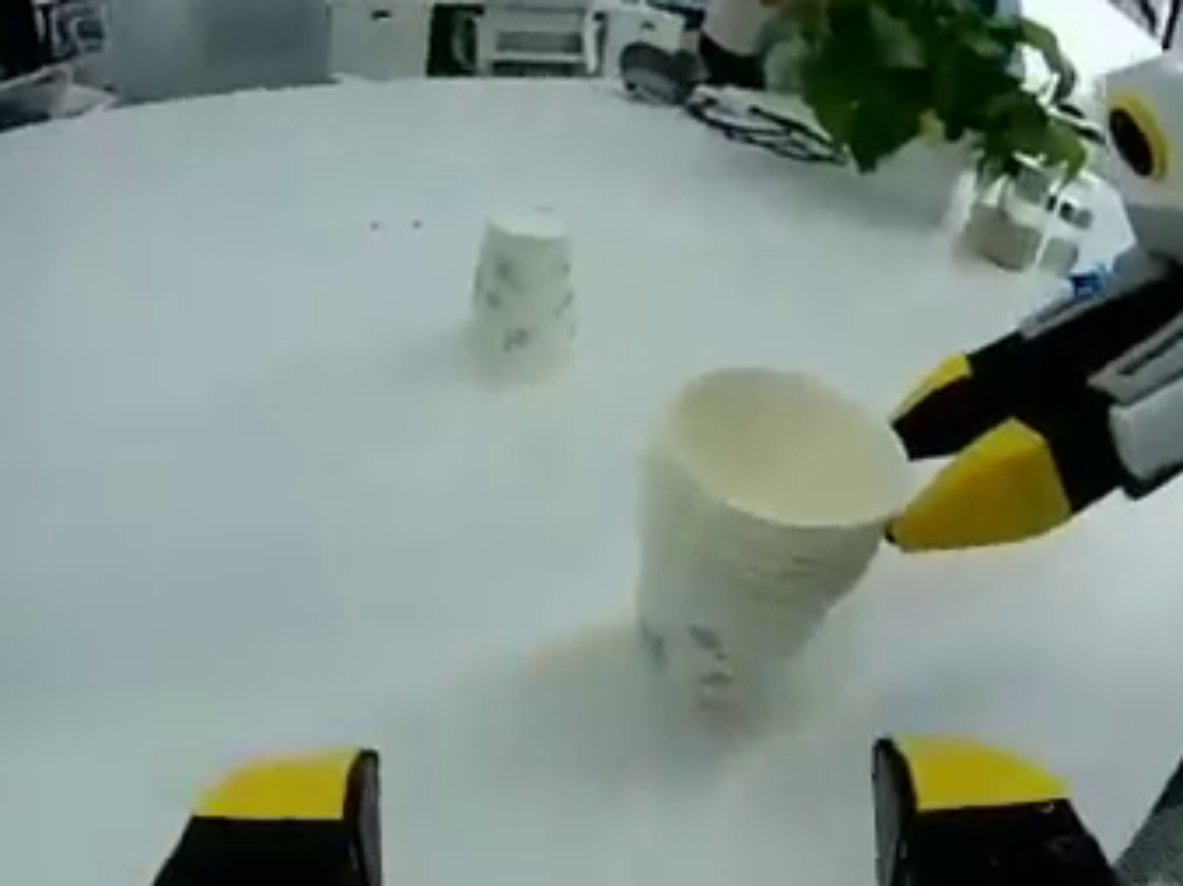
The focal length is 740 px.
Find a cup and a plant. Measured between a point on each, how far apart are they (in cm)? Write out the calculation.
Cup: pixel (519, 288), depth ≈ 38.4 cm
Plant: pixel (901, 61), depth ≈ 66.0 cm
Difference across the image ≈ 44.8 cm
Depth difference = 66.0 - 38.4 = 27.6 cm
Straight-line distance = sqrt(difference across the image^2 + depth difference^2) = sqrt(44.8^2 + 27.6^2) = 52.6 cm
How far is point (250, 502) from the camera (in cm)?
30.2
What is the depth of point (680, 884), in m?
0.200
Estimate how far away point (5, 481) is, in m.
0.274
